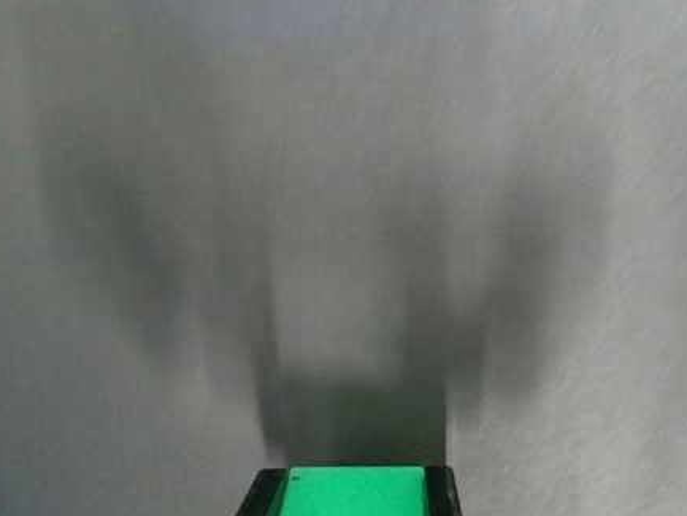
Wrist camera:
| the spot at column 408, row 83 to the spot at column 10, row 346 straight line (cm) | 14 |
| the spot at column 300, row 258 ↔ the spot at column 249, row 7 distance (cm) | 6 |
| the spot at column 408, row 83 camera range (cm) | 15 |
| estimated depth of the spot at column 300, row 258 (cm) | 16 |
